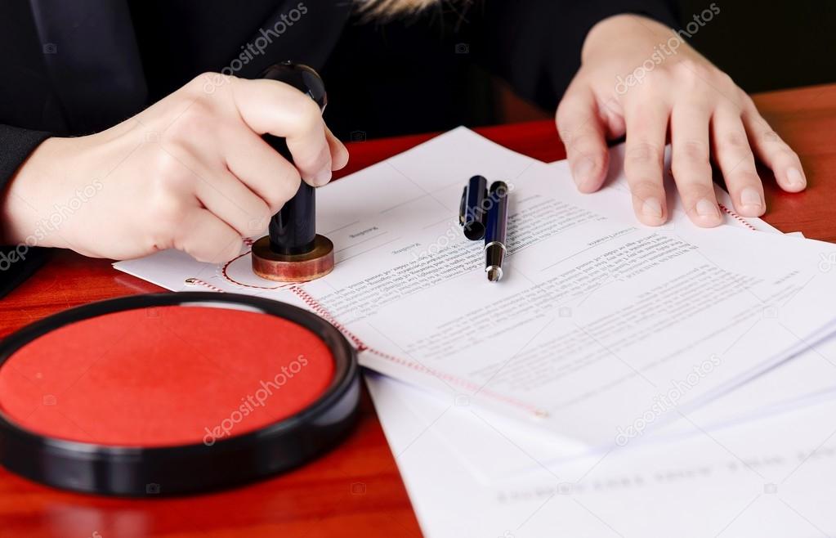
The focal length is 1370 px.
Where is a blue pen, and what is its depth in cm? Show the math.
Pixel: (496, 230)
Opposite edges: (494, 281), (499, 181)
Apparent size = sqrt((499 - 494)^2 + (281 - 181)^2) = 100 px
Real size ≈ 4.9 cm
Distance from the camera = focal length * real size / apparent size = 1370 * 4.9 / 100 = 67.1 cm
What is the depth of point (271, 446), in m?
0.517
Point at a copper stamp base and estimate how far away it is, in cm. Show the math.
Pixel: (292, 262)
Opposite edges: (252, 262), (333, 260)
Apparent size = sqrt((333 - 252)^2 + (262 - 260)^2) = 81 px
Real size ≈ 3.8 cm
Distance from the camera = focal length * real size / apparent size = 1370 * 3.8 / 81 = 64.3 cm
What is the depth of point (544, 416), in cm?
54.4
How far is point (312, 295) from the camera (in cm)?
62.9
